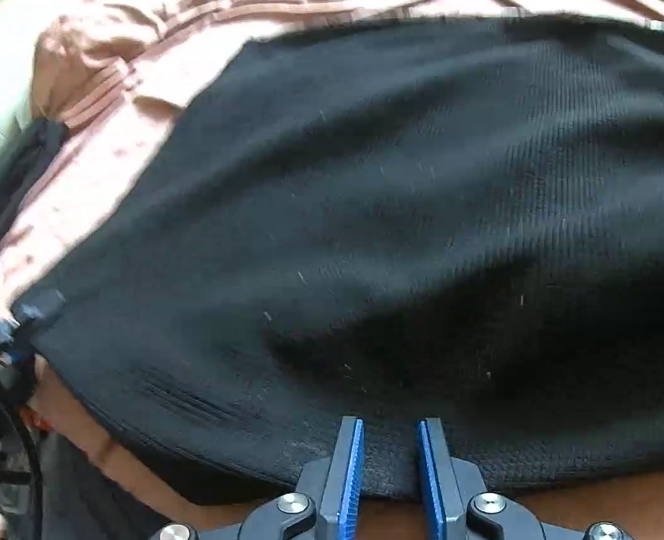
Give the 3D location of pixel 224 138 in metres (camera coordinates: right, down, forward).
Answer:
(-0.068, -0.082, 0.227)

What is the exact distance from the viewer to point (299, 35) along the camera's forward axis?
10.65 inches

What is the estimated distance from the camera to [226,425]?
0.420 ft

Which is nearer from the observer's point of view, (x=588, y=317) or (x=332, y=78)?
(x=588, y=317)

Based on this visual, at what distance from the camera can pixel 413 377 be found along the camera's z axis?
4.93 inches

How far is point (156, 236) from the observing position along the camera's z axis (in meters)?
0.207

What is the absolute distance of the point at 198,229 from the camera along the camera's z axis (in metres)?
0.195

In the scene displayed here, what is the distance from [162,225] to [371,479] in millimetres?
175

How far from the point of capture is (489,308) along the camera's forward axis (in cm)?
11.8

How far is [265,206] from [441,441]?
133mm

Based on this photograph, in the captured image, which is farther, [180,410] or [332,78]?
[332,78]

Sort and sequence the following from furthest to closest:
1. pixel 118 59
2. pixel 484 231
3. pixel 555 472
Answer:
pixel 118 59
pixel 484 231
pixel 555 472

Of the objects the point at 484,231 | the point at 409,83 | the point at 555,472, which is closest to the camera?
the point at 555,472

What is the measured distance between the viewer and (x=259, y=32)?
413 mm

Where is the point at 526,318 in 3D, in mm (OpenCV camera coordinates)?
(60, 14, 110)

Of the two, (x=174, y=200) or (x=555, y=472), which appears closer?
(x=555, y=472)

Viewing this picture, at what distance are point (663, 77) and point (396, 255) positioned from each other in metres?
0.189

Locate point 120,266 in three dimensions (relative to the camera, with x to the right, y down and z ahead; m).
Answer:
(-0.125, -0.006, 0.207)

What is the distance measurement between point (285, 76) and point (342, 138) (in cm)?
9.3

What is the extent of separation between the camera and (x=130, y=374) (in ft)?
0.513

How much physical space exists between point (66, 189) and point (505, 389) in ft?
1.655

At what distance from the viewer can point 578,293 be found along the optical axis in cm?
10.2

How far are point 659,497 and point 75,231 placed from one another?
454mm
